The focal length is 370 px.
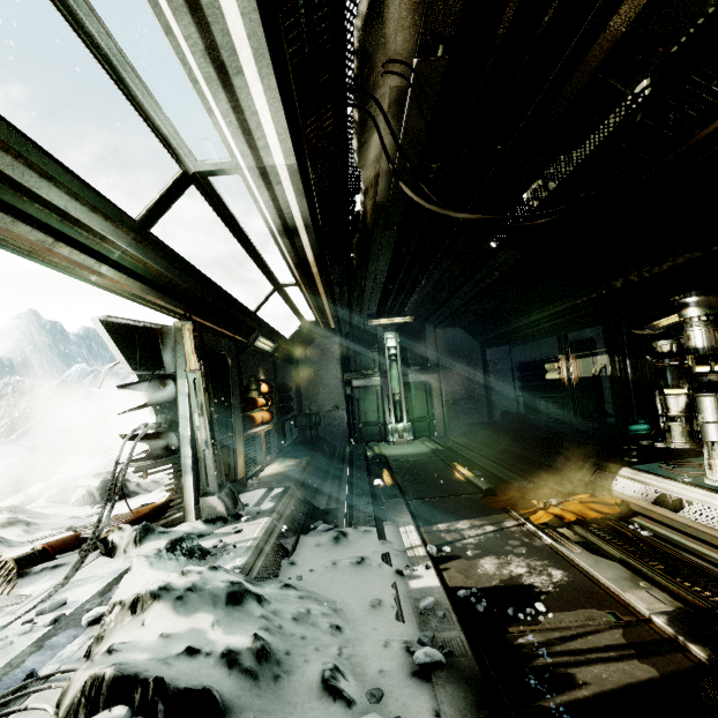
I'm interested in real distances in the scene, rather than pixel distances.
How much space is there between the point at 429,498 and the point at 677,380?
4098 mm

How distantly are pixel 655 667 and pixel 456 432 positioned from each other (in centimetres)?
1133

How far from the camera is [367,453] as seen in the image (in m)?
12.1

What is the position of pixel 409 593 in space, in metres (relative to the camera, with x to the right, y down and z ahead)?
(0.48, 2.26, 3.53)

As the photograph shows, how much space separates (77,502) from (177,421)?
4596 mm

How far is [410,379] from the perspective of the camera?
45.3ft

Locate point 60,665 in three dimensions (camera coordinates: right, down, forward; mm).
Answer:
(-1906, 1960, 2327)

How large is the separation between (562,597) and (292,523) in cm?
337

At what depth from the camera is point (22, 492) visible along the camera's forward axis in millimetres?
11801

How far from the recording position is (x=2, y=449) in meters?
14.9

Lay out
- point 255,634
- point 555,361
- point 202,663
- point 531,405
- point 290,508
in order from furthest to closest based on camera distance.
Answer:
point 531,405 → point 555,361 → point 290,508 → point 255,634 → point 202,663

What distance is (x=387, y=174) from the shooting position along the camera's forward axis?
471 cm

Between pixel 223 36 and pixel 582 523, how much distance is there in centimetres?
612

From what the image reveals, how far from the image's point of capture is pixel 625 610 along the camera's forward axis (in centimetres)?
310

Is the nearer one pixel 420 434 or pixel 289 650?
pixel 289 650

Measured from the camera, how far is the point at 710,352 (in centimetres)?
468

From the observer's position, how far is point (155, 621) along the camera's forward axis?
247 cm

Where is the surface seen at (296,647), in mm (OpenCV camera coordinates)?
(-440, 2018, 2560)

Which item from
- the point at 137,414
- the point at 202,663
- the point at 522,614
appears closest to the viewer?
the point at 202,663

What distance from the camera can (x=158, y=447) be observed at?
15.8ft

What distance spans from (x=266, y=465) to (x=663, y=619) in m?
7.09

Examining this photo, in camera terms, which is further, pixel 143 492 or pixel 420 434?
pixel 420 434

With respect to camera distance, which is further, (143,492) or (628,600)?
(143,492)
